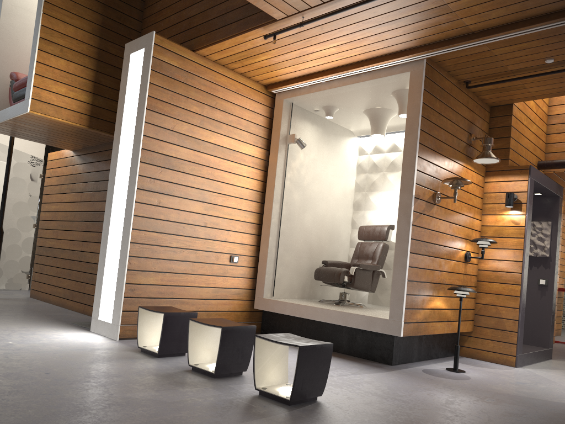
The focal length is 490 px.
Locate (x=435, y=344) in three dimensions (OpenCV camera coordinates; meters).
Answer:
(1.72, 1.21, 5.51)

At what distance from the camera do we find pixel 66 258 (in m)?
6.81

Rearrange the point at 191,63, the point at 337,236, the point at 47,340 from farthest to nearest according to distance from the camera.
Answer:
the point at 337,236, the point at 191,63, the point at 47,340

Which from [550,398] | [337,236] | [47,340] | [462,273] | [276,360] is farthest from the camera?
[337,236]

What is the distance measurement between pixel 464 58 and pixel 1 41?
5.64m

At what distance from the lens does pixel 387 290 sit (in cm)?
666

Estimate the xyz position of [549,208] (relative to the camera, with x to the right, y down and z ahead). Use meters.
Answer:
(3.61, -0.38, 6.62)

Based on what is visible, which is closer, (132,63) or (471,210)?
(132,63)

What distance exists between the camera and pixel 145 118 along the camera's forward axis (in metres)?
4.86

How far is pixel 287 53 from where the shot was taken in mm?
5068

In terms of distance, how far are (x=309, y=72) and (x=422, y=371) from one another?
11.2ft

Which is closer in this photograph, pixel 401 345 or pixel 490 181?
pixel 401 345

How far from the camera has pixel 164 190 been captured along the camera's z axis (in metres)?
5.04

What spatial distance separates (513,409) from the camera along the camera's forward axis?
359 cm

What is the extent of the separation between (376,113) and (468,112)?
1.08m

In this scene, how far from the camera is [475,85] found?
5.23 meters

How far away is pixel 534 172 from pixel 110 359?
5010 millimetres

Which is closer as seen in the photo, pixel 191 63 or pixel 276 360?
pixel 276 360

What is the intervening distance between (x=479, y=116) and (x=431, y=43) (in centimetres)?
159

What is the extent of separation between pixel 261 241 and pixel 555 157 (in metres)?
4.25

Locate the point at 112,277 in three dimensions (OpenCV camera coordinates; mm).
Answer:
(-1711, 417, 4913)

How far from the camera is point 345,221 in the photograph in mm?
7055

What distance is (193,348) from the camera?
3.85 metres
